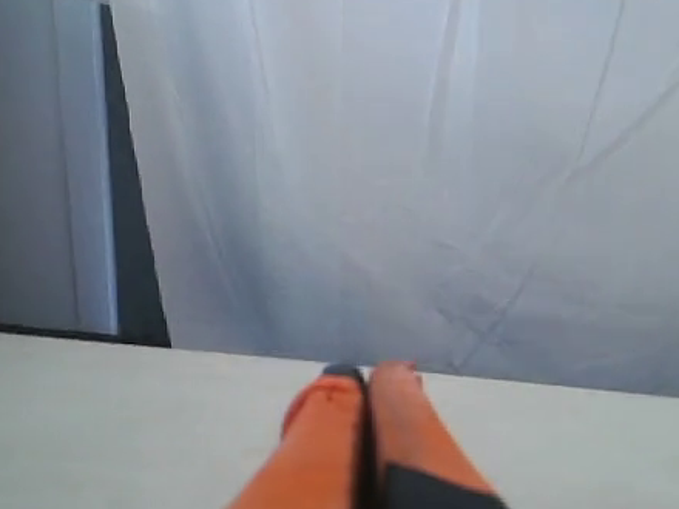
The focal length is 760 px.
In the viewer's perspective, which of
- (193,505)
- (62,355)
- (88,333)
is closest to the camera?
(193,505)

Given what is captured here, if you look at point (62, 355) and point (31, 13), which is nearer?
point (62, 355)

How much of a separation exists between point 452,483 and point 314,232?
82.0 cm

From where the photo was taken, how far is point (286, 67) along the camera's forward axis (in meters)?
0.817

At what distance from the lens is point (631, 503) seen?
2.113ft

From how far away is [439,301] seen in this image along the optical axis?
3.014 feet

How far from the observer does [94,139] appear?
38.61 inches

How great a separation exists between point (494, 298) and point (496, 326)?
1.49 inches

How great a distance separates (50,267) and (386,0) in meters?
0.607

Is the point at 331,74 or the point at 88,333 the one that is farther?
the point at 88,333

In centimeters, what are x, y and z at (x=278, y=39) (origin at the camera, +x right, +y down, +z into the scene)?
(-6.5, -23.0, 80.4)

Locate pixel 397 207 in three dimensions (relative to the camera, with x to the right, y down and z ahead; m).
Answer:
(0.067, -0.054, 0.873)

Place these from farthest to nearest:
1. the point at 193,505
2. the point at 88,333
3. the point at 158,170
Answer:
the point at 88,333
the point at 158,170
the point at 193,505

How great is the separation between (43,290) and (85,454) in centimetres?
49.3

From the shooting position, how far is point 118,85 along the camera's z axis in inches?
36.60

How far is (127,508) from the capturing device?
603mm

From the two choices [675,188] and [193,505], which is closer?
[193,505]

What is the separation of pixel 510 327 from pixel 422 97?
30.5 centimetres

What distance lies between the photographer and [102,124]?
3.182ft

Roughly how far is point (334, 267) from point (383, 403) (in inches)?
32.09

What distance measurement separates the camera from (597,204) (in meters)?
0.844

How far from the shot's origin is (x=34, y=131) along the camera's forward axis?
0.988m

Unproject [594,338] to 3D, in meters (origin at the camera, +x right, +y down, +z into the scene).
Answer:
(0.308, 0.101, 0.916)
